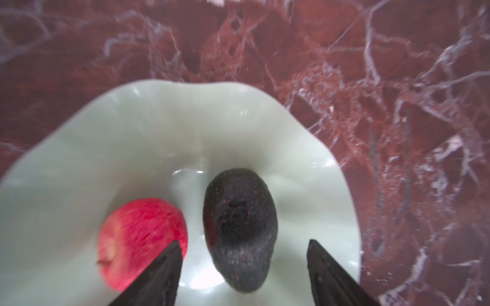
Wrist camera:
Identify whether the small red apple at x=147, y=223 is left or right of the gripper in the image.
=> To reach the small red apple, the hand has to go left.
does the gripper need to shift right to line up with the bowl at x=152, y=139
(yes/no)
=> no
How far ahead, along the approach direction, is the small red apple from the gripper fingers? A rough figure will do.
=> The forward distance from the fingertips along the tool axis to the small red apple is 19 millimetres.
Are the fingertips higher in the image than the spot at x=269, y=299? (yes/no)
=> Yes.
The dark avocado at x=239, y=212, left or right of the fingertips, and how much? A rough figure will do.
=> Centering the tool tip on the dark avocado calls for a sideways translation of 2 millimetres to the left.
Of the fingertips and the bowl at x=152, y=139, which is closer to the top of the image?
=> The bowl at x=152, y=139 is closer to the top edge than the fingertips.
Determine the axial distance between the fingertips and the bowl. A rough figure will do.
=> The fingertips would draw level with the bowl after a forward move of 49 millimetres.
